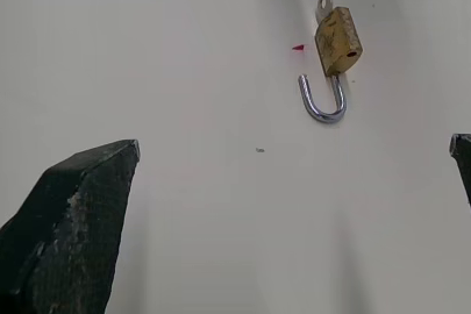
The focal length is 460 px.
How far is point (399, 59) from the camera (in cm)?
22.9
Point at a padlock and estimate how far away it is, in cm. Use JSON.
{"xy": [337, 40], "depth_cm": 20.7}
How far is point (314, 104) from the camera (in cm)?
20.9
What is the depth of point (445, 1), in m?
0.260
